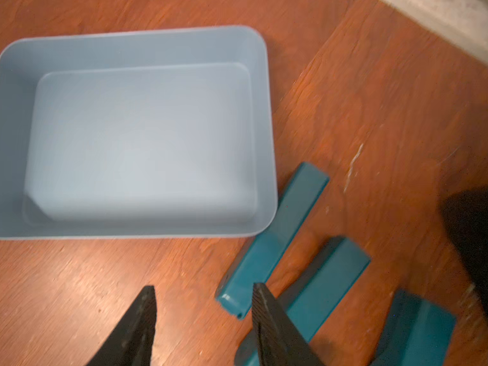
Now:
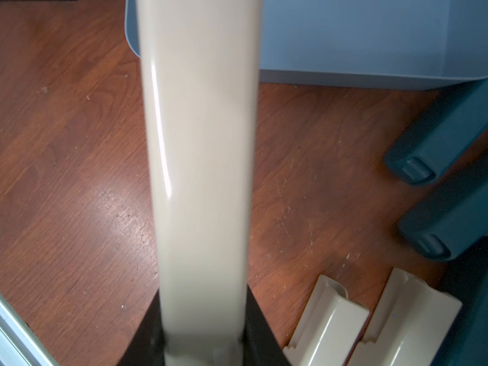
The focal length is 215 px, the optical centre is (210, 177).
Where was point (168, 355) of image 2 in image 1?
moved
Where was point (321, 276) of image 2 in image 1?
out of view
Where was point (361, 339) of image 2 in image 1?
out of view
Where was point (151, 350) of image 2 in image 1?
on the gripper
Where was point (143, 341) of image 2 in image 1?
on the gripper
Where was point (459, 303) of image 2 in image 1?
out of view
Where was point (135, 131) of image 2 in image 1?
[6, 280]
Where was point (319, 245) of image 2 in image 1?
out of view
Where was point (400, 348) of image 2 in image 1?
out of view
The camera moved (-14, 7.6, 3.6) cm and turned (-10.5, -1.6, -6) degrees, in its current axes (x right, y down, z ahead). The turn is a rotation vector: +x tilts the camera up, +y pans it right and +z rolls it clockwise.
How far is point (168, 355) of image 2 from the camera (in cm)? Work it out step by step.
Match in image 1: it moved, so can't triangulate
Estimated depth ≈ 7.1 cm
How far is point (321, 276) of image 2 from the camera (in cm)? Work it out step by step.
Match in image 1: out of view, so can't triangulate
Estimated depth ≈ 19.0 cm
